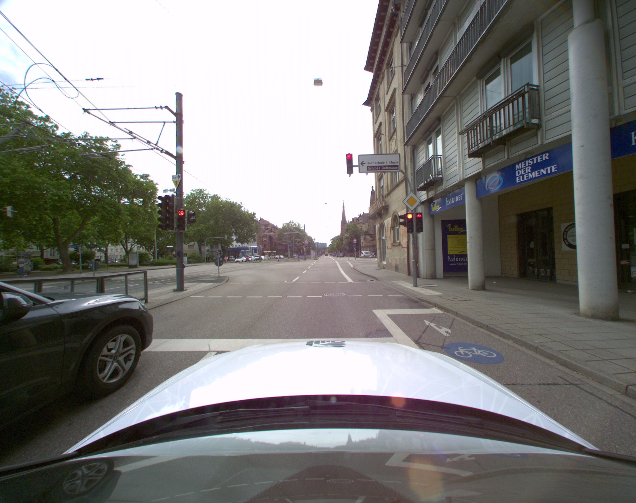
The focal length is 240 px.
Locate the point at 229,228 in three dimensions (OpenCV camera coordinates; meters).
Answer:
(-26.62, -6.14, 67.99)

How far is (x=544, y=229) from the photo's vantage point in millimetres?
10065

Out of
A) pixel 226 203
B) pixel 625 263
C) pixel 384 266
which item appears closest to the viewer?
pixel 625 263

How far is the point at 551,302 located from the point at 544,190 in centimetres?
613

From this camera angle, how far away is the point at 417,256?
41.7 ft

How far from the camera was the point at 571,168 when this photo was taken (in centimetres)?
494

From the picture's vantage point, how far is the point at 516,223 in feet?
36.4

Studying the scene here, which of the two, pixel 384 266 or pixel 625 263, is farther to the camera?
pixel 384 266

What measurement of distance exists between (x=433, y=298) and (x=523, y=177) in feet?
13.4

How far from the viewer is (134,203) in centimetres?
3843

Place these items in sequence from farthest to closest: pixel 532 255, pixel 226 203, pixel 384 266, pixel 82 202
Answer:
pixel 226 203 > pixel 82 202 > pixel 384 266 > pixel 532 255

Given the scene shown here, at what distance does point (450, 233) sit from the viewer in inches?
482

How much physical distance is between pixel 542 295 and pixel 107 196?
39347 millimetres

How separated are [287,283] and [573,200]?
9.99m

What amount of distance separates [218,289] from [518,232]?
544 inches

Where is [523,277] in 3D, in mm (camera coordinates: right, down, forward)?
(9239, 1259, 10969)

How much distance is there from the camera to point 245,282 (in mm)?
12709

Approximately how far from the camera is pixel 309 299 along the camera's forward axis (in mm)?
7677

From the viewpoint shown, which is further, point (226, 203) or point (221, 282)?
point (226, 203)

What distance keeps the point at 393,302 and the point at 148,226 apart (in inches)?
1705

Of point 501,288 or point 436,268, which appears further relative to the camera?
point 436,268

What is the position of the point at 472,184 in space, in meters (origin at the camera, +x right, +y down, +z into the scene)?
(5.31, -2.29, 8.40)

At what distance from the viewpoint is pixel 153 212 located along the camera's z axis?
41.2m
